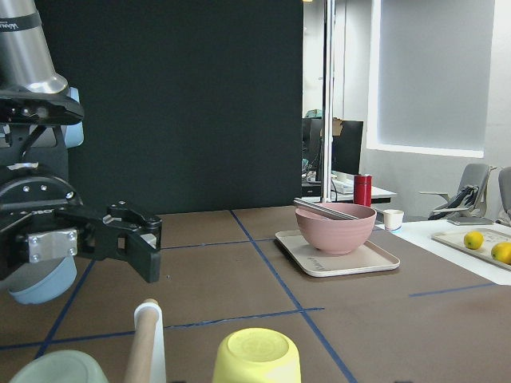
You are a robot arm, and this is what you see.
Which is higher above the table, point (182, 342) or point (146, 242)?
point (146, 242)
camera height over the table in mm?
313 millimetres
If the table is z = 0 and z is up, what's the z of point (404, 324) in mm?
0 millimetres
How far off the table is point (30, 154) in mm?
292 millimetres
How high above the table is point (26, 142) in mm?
302 millimetres
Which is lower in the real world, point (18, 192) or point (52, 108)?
point (18, 192)
